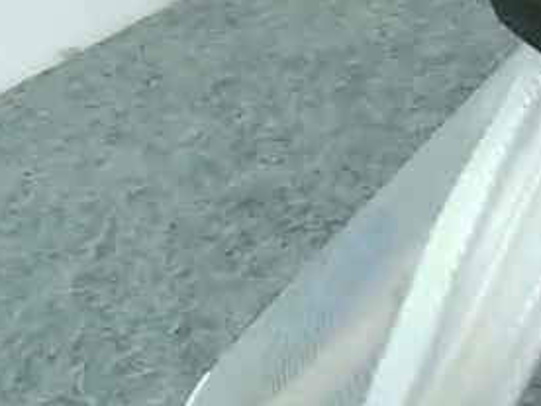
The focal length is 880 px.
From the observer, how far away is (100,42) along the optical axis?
503 millimetres

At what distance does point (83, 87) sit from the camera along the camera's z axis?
18.67 inches

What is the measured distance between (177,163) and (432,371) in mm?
303

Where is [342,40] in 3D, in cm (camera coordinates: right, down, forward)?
(3.6, -8.0, 45.1)

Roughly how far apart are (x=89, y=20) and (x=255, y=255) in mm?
232

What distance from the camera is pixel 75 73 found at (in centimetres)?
48.4

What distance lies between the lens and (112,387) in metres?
0.332

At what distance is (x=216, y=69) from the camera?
0.457 metres

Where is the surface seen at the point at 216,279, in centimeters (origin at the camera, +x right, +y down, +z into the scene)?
(-2.2, 3.1, 35.5)

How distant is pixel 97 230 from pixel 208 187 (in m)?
0.052

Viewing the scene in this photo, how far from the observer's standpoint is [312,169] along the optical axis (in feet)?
1.270

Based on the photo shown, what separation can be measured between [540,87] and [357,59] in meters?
0.308

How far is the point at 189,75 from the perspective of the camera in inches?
18.11

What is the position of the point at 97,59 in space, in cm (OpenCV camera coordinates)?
(-9.1, -7.4, 48.8)

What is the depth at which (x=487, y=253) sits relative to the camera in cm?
12.7

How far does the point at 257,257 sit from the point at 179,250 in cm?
3.7

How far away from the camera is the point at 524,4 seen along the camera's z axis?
132 mm

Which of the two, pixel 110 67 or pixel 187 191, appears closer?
pixel 187 191

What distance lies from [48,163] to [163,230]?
8.6cm
